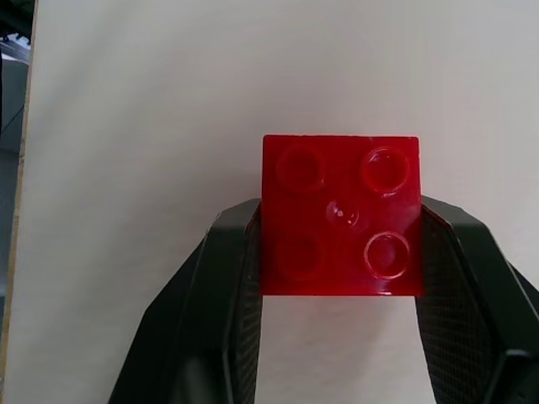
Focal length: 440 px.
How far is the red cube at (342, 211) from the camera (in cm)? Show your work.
Real size ≈ 3.1 cm
Opposite edges: (342, 295), (343, 136)
Size in pixels = sqrt((343 - 342)^2 + (295 - 136)^2) = 159 px
Distance from the camera = focal length * real size / size in pixels = 440 * 3.1 / 159 = 8.6 cm
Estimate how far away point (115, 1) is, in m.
0.134
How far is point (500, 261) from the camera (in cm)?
6.7
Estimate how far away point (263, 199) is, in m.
0.086
